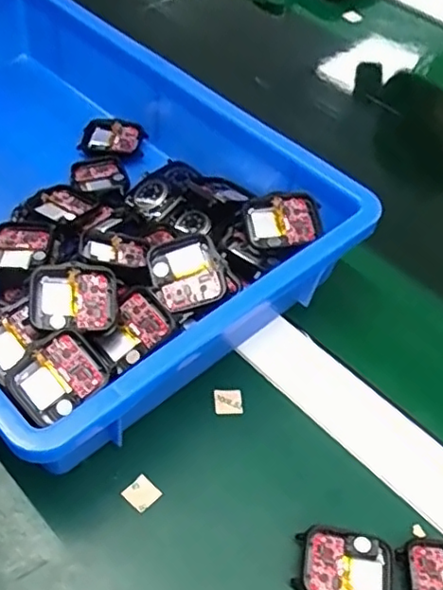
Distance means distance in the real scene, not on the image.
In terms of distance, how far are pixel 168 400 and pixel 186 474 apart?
4.6cm

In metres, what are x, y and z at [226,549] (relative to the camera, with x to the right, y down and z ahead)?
(0.003, 0.127, 0.285)

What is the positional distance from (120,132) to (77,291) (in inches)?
8.38

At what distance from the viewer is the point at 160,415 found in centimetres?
32.9

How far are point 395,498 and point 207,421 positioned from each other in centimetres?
10.7

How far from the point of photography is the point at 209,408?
13.32 inches

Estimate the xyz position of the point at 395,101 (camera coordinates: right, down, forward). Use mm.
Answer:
(308, -339, 1208)

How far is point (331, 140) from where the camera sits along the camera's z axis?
4.232 ft

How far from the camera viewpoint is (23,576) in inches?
10.33

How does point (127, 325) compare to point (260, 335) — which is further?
point (260, 335)

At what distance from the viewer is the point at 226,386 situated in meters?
0.348

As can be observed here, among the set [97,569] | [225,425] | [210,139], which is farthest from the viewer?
[210,139]

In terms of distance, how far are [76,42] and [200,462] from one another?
41.3cm

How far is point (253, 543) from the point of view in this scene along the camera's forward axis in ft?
0.947

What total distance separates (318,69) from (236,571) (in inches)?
88.90

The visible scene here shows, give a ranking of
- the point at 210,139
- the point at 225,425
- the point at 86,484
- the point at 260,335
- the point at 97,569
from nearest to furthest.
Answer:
the point at 97,569, the point at 86,484, the point at 225,425, the point at 260,335, the point at 210,139

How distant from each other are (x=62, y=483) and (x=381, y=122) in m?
1.098

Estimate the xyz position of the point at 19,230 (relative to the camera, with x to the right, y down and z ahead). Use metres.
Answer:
(-0.126, -0.039, 0.371)

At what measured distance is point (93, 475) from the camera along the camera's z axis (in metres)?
0.299

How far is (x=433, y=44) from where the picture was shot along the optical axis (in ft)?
3.731

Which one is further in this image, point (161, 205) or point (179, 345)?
point (161, 205)

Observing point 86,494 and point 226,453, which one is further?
point 226,453

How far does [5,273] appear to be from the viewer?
1.166ft
